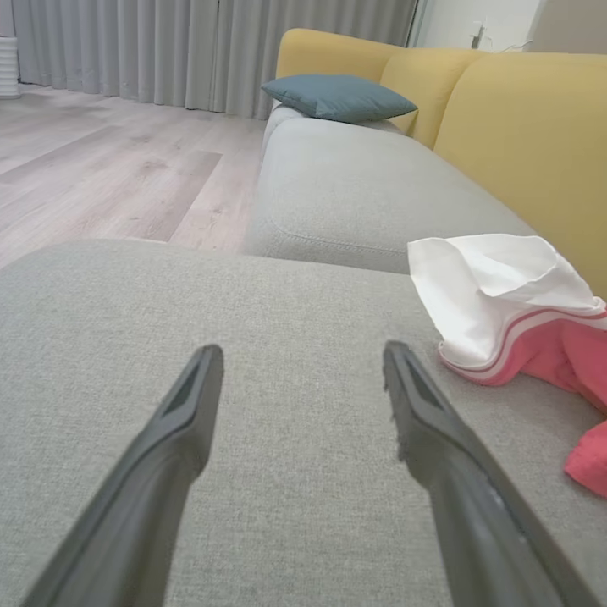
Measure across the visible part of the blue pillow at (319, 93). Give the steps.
True span ≈ 63.9 cm
Edge pixels: (264, 84), (415, 111)
Span in pixels = sqrt((415 - 264)^2 + (111 - 84)^2) = 153 px
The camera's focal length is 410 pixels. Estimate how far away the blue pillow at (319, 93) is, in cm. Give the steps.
Distance = focal length * true span / span in pixels = 410 * 63.9 / 153 = 171.2 cm
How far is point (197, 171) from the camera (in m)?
1.93
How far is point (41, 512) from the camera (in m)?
0.19
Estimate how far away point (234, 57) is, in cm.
322.2
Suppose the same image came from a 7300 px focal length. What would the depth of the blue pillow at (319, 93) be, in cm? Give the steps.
Distance = focal length * true span / span in pixels = 7300 * 63.9 / 153 = 3048.8 cm
